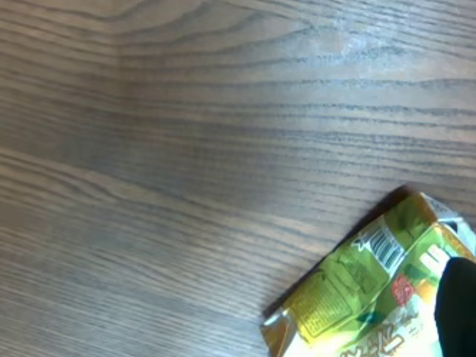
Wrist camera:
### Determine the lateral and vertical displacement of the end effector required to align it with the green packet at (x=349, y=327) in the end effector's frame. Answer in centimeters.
Shift 9.2 centimeters right and 14.5 centimeters down.

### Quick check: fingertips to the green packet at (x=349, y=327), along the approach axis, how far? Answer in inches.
Looks like 4.3 inches.

